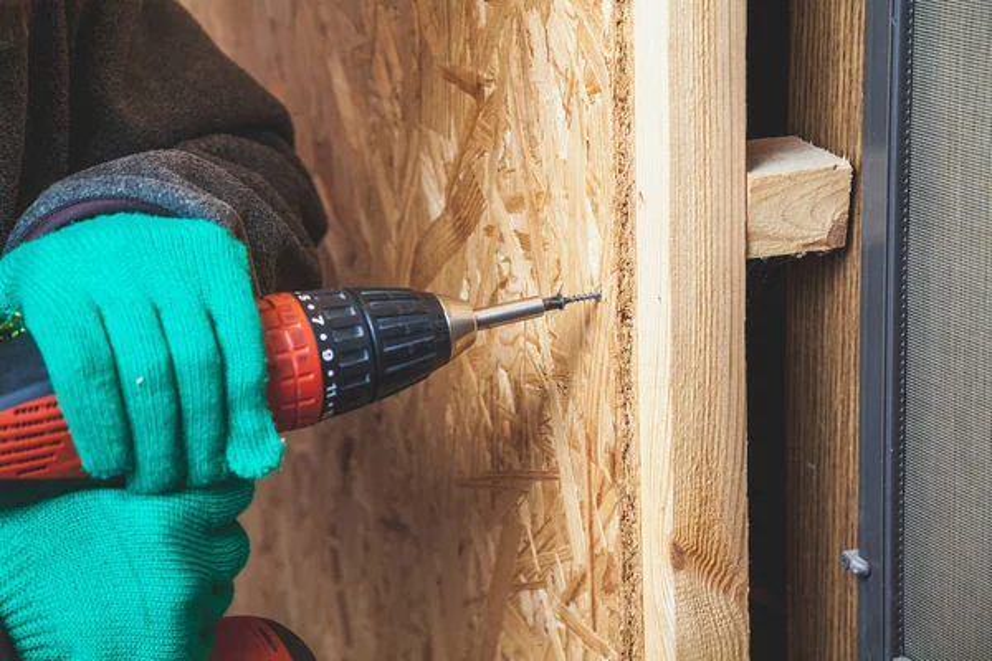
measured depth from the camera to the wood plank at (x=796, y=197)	72.1 cm
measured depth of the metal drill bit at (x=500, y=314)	74.2 cm
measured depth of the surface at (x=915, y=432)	68.2 cm
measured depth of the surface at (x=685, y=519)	71.6 cm
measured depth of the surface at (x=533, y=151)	77.4 cm
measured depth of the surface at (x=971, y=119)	63.3 cm
